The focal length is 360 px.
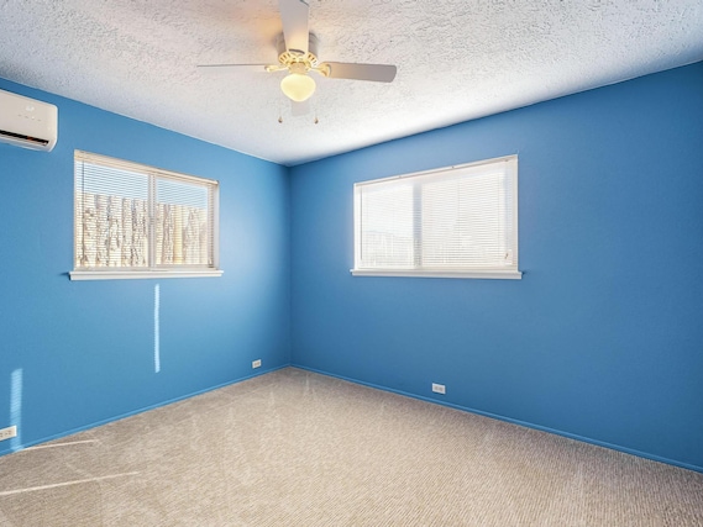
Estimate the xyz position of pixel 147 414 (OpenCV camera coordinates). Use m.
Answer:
(-1.74, 1.29, 3.19)

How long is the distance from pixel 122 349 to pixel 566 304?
3540mm

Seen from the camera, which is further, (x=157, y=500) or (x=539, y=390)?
(x=539, y=390)

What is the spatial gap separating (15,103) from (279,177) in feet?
8.13

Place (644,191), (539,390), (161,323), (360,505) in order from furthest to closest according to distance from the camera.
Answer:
1. (161,323)
2. (539,390)
3. (644,191)
4. (360,505)

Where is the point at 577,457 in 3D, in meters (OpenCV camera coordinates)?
(1.48, 1.27, 2.34)

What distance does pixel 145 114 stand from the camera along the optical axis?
3071mm

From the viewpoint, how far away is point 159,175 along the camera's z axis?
3.45 m

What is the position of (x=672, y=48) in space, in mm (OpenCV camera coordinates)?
(1840, -1229, 2028)

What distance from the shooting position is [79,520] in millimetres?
1854

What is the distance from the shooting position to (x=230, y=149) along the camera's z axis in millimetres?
3964

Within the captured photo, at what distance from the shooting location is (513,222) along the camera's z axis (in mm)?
2924

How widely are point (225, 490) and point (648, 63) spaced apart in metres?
3.58

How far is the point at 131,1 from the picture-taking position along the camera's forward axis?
5.70 feet

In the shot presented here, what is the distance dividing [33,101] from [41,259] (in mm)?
1068

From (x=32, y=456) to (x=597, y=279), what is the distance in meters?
4.00

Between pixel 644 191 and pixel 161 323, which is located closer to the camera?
pixel 644 191

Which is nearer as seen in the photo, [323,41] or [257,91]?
[323,41]

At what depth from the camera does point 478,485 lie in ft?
6.81

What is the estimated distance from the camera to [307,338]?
4.43 metres

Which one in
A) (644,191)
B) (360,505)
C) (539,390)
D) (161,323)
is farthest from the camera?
(161,323)

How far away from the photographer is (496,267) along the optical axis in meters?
3.02

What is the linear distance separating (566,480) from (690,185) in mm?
1934
